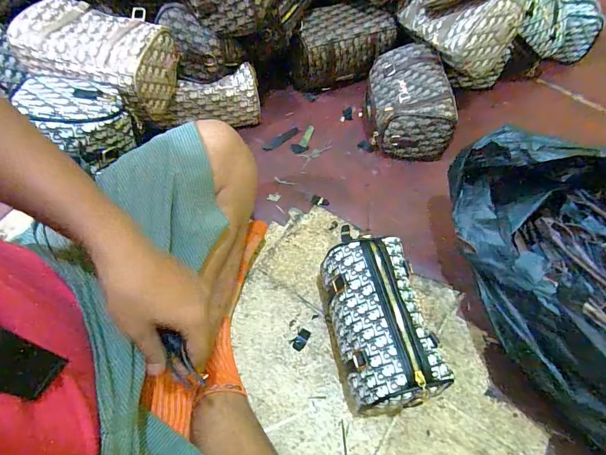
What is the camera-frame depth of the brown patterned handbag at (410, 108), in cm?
74.9
